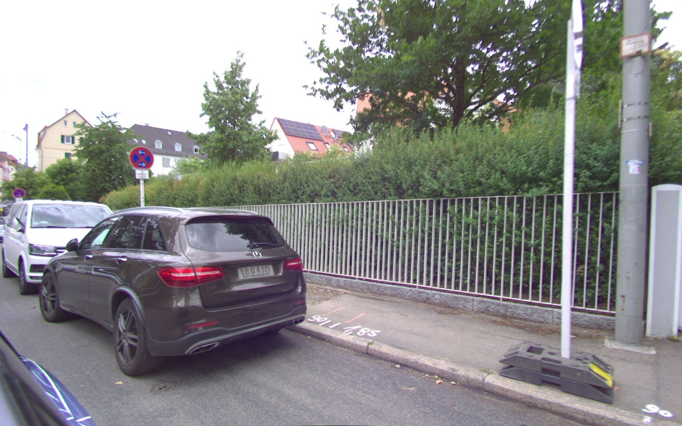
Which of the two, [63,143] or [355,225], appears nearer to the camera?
[355,225]

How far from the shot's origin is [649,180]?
11.9 ft

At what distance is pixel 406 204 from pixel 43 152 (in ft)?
254

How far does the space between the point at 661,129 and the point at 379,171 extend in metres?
3.92

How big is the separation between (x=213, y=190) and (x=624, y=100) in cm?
905

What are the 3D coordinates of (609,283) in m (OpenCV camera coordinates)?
(3.47, 0.89, 4.50)

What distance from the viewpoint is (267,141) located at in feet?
57.3

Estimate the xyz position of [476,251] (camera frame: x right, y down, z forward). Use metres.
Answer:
(2.13, 0.59, 5.36)

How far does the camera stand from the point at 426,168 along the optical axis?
5.82m

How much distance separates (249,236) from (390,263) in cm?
269

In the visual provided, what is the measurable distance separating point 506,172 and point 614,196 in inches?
50.0

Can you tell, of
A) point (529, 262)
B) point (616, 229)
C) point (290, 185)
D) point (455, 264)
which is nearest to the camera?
point (616, 229)

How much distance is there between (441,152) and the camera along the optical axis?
235 inches

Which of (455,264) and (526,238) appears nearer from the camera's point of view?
(526,238)

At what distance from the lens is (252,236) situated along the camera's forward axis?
4657 millimetres

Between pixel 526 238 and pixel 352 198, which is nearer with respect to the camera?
pixel 526 238

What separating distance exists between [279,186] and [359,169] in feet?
7.42

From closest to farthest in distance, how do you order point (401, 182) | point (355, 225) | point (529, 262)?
1. point (529, 262)
2. point (401, 182)
3. point (355, 225)

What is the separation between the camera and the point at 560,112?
188 inches

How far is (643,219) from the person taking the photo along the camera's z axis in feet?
11.8

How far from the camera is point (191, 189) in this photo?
11430mm

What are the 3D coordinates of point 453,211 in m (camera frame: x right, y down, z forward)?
(1.97, 0.00, 5.92)

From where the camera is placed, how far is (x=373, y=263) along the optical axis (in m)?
6.98
